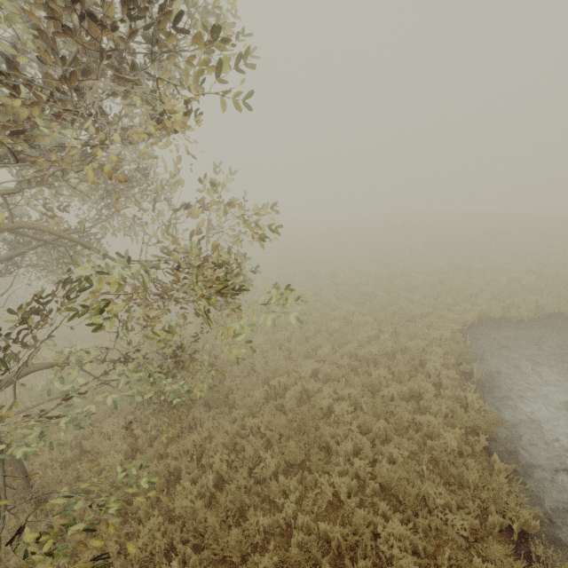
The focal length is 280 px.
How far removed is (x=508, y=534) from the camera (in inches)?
187

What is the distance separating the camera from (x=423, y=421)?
6.56m

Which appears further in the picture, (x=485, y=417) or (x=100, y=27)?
(x=485, y=417)

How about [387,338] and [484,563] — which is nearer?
[484,563]

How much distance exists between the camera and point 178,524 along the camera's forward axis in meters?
5.31

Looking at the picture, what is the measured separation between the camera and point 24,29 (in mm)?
2512

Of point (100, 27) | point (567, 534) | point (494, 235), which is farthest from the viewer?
point (494, 235)

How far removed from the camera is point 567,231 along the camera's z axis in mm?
21828

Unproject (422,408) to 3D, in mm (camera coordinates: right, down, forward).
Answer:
(3616, 3267, 7441)

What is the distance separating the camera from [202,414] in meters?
7.43

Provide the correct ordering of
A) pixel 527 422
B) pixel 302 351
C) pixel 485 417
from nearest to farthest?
pixel 485 417 → pixel 527 422 → pixel 302 351

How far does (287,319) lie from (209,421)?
6303mm

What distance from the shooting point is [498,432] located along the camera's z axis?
665 cm

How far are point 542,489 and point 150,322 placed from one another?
7776 mm

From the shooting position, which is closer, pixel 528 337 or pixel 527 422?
pixel 527 422

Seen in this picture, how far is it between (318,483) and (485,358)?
7.10m

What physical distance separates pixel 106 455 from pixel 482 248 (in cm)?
2419

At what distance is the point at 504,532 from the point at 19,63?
958 cm

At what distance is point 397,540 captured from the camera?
4535mm

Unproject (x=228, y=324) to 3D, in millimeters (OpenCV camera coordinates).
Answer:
(-850, 619, 4352)

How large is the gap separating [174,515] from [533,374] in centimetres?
1015

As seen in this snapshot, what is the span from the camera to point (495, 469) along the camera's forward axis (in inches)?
222

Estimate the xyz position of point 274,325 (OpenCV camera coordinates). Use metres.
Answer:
(-0.13, 0.60, 4.10)
